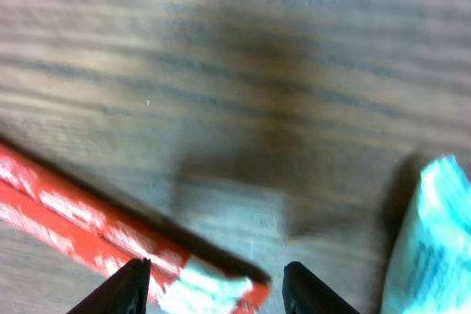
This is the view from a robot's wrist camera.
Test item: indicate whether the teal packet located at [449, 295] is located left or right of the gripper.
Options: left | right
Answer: right
